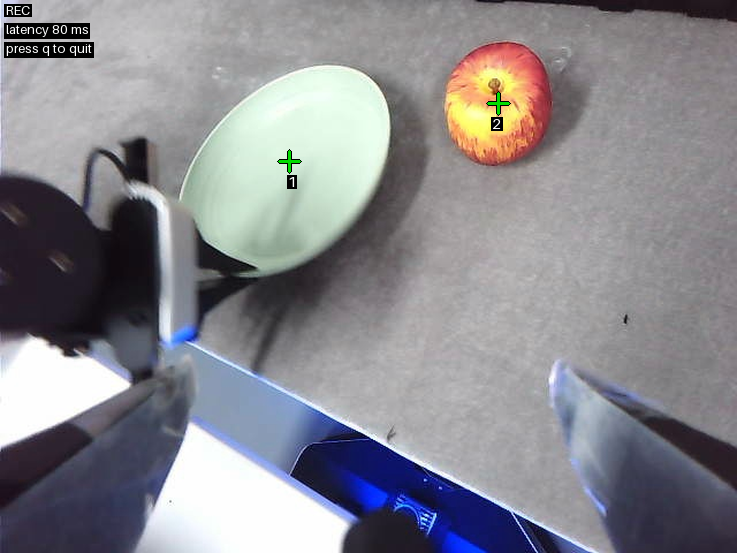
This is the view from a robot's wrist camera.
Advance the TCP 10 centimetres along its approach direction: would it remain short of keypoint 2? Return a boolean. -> True
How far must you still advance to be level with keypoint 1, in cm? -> 34.1 centimetres.
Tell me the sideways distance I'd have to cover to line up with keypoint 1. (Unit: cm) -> Left: 7.6 centimetres.
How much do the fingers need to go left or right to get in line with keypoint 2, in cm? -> Right: 7.5 centimetres.
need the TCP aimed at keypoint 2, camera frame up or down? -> Up.
